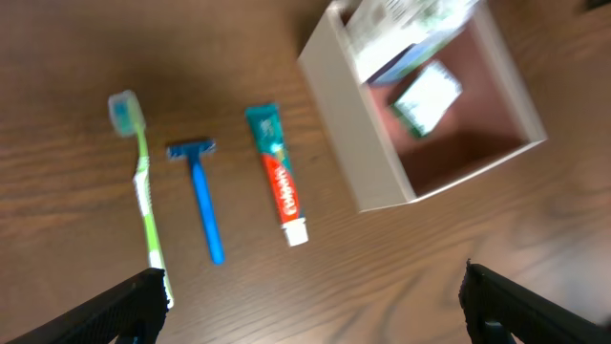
[request] Suppose the arm on whichever side of the frame is closer handles the blue razor at pixel (192, 149). Is that the left-side arm?
[reply] yes
[request] If this photo were flipped top to bottom, which half would the blue razor at pixel (192, 149) appear in, left or right?
[reply] left
[request] Suppose this photo were printed on window glass so it reads correctly from indoors. Seen from outdoors, is the toothpaste tube at pixel (262, 115) to the right or left of the toothbrush at pixel (124, 106)?
[reply] left
[request] Suppose the toothbrush at pixel (124, 106) moved straight down the image without any sideways drift. Would it end up in the left half of the frame?
[reply] yes
